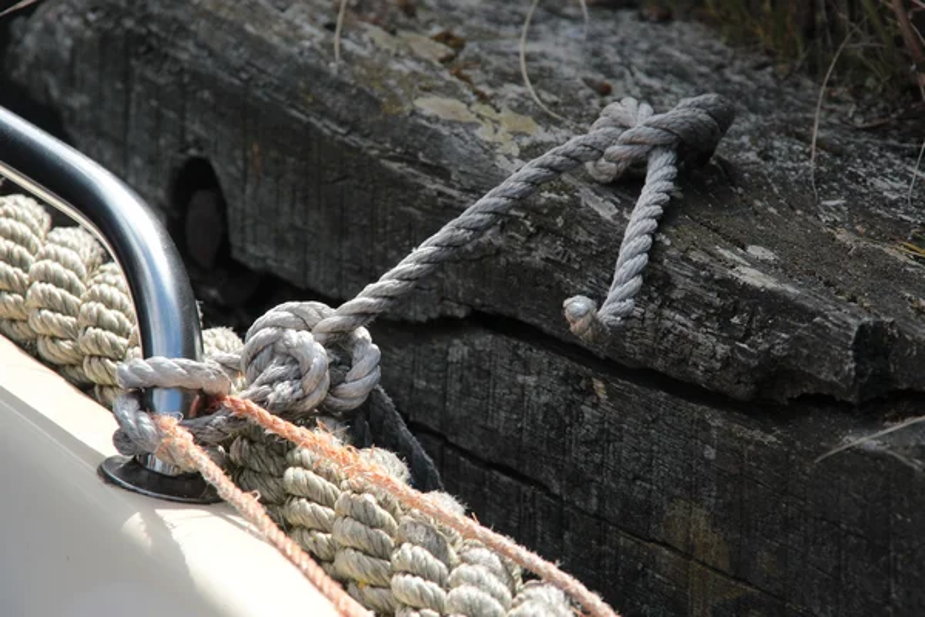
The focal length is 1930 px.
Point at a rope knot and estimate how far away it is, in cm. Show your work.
Location: (660, 133)
Edge pixels: (588, 164), (734, 113)
Size in pixels = √((734 - 588)² + (164 - 113)²) = 155 px
Physical size ≈ 9.8 cm
Depth = focal length × physical size / size in pixels = 1930 × 9.8 / 155 = 122.0 cm
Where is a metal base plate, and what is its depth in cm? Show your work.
Location: (156, 482)
Edge pixels: (99, 468), (221, 498)
Size in pixels = √((221 - 99)² + (498 - 468)²) = 126 px
Physical size ≈ 6.9 cm
Depth = focal length × physical size / size in pixels = 1930 × 6.9 / 126 = 105.7 cm
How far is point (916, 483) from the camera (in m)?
1.05
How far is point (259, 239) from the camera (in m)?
1.44
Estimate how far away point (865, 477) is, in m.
1.07
